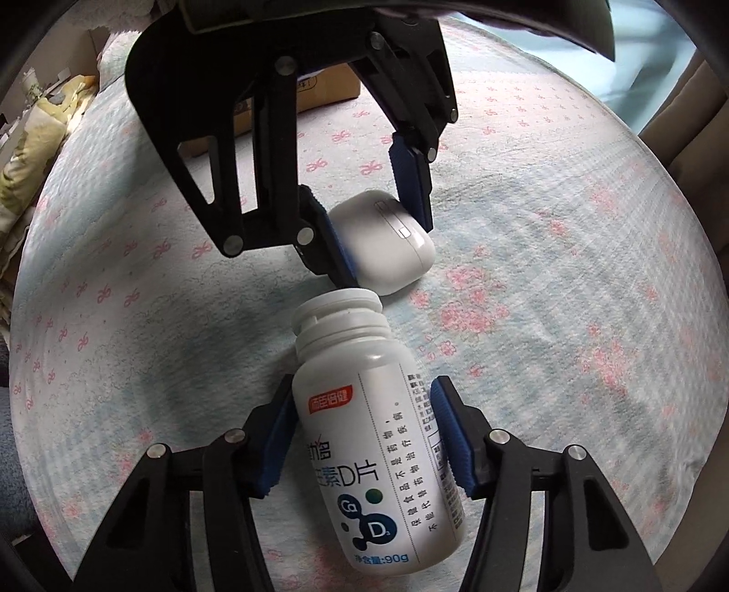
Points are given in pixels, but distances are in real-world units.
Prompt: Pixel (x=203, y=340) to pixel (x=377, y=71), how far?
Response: 142 mm

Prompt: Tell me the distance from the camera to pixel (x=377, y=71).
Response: 73 mm

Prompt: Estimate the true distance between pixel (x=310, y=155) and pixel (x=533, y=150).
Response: 195 mm

